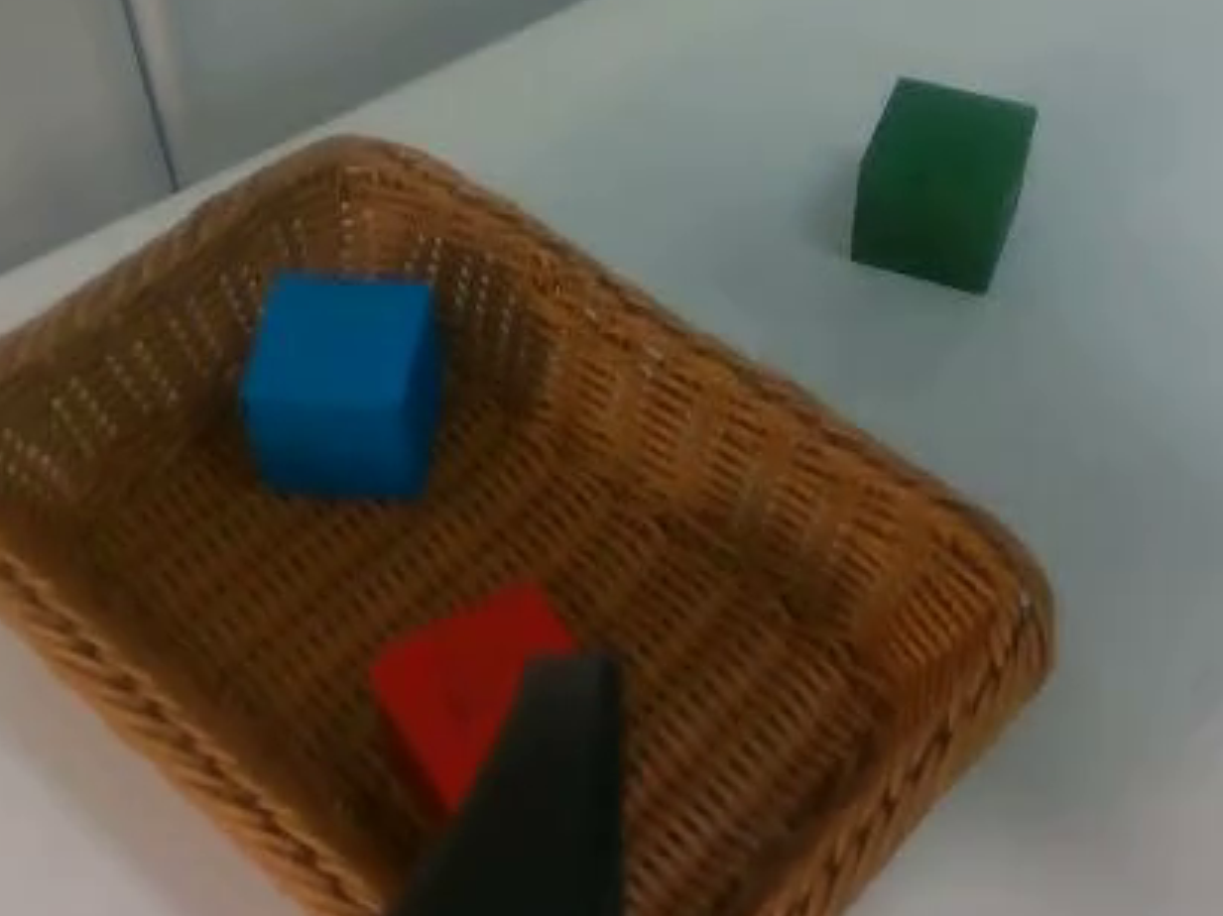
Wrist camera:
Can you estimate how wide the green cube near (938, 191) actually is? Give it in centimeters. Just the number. 5.2
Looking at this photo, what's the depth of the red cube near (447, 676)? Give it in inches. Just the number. 18.4
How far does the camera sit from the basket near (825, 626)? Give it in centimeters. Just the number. 52.9
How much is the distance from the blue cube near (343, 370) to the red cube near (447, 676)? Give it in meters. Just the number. 0.108
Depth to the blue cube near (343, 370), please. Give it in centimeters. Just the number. 53.8
